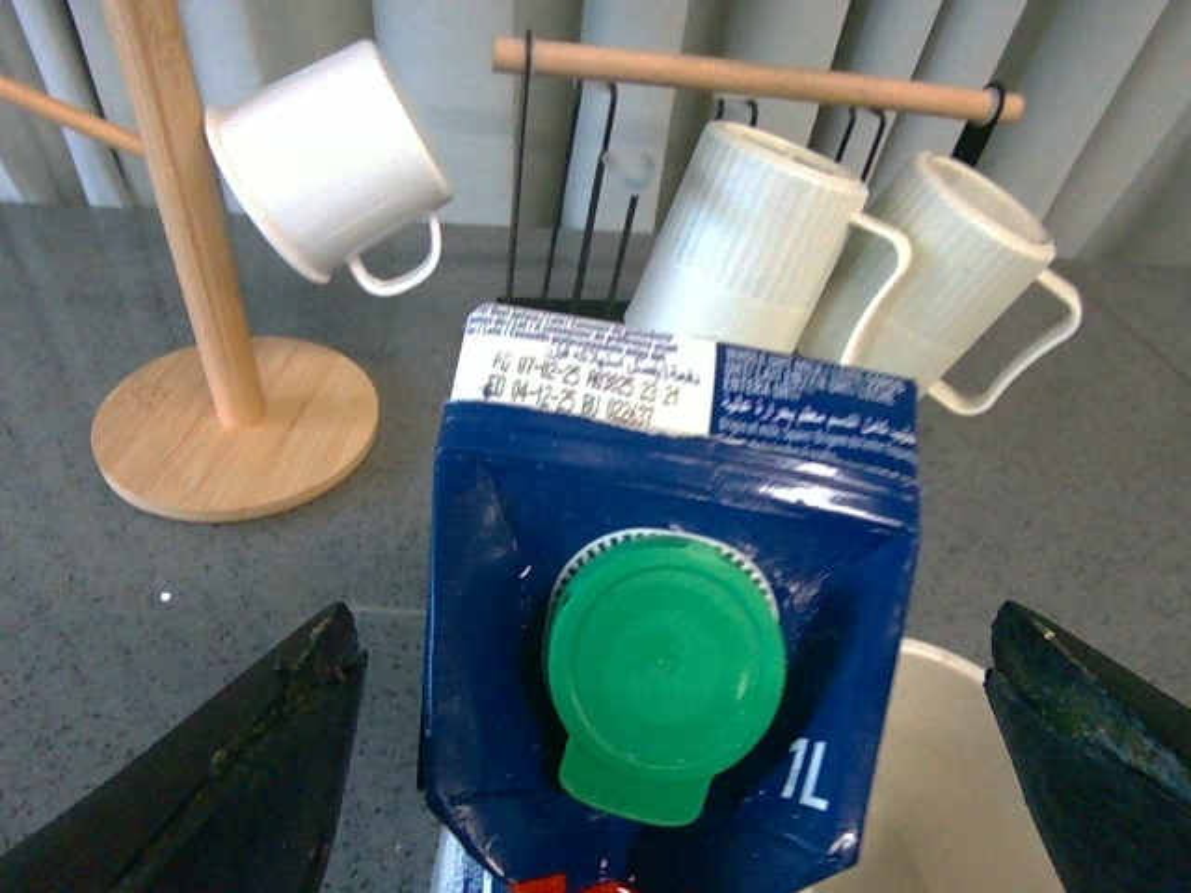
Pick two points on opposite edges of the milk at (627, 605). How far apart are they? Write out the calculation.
Real span ≈ 6.1 cm
Opposite edges: (430, 588), (902, 629)
Span in the image = √((902 - 430)² + (629 - 588)²) = 474 px
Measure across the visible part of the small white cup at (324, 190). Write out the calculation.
Real span ≈ 6.8 cm
Opposite edges: (256, 226), (423, 140)
Span in the image = √((423 - 256)² + (226 - 140)²) = 188 px
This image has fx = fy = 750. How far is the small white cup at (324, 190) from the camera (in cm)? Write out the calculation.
Depth = focal length · real span / span in the image = 750 · 6.8 / 188 = 27.1 cm
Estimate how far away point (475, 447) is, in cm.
9.3
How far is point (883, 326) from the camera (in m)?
0.33
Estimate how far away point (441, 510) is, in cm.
9.2
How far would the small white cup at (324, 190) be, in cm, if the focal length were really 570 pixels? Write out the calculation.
Depth = focal length · real span / span in the image = 570 · 6.8 / 188 = 20.6 cm
